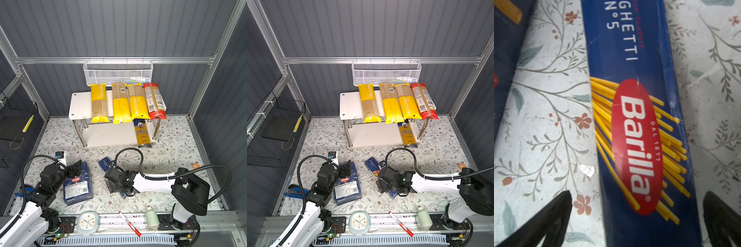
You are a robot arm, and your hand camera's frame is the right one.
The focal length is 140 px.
The gripper's remaining advance to be level with the narrow box near [634, 128] is 18 millimetres.
From the hand camera's perspective, the narrow box near [634, 128] is offset from the gripper centerline by 42 millimetres up.
